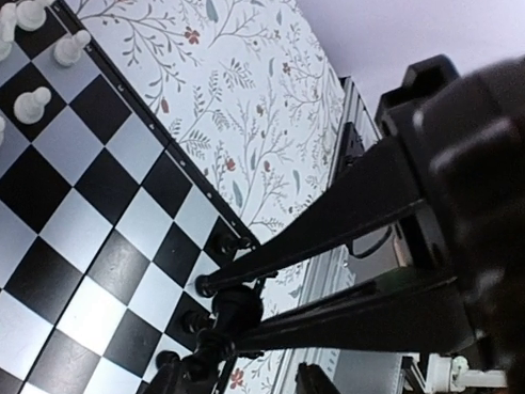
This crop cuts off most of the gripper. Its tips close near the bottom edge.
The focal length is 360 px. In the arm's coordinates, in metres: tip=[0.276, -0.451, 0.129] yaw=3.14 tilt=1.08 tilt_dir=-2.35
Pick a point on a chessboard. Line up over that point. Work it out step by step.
Chessboard: pixel (47, 286)
Spot straight below the gripper: (215, 374)
Gap right in the picture ≈ -0.012 m
Gap up in the picture ≈ 0.022 m
Picture right, in the arm's axes = (cos(yaw), sin(yaw)) = (cos(3.14), sin(3.14)) = (-1.000, 0.002)
Picture up, in the arm's axes = (-sin(yaw), cos(yaw)) = (-0.002, -1.000)
Move = gap right × picture right + gap up × picture up = -0.012 × (-1.000, 0.002) + 0.022 × (-0.002, -1.000) = (0.012, -0.022) m
New position = tip + move = (0.276, -0.451) + (0.012, -0.022) = (0.288, -0.473) m
Length of the move = √(0.012² + (-0.022)²) = 0.025 m
Already lined up (within 0.02 m)? 0.025 ≥ 0.02, so no
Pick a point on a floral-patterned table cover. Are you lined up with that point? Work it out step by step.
Floral-patterned table cover: pixel (202, 25)
Spot straight below the gripper: (215, 374)
Gap right in the picture ≈ 0.101 m (as if seen from straight overhead; perspective puts the point's pixel left of the landing spot)
Gap up in the picture ≈ 0.247 m
Picture right, in the arm's axes = (cos(yaw), sin(yaw)) = (cos(3.14), sin(3.14)) = (-1.000, 0.002)
Picture up, in the arm's axes = (-sin(yaw), cos(yaw)) = (-0.002, -1.000)
Move = gap right × picture right + gap up × picture up = 0.101 × (-1.000, 0.002) + 0.247 × (-0.002, -1.000) = (-0.101, -0.247) m
New position = tip + move = (0.276, -0.451) + (-0.101, -0.247) = (0.175, -0.698) m
Length of the move = √((-0.101)² + (-0.247)²) = 0.267 m
Lined up (within 0.02 m)? 0.267 ≥ 0.02, so no
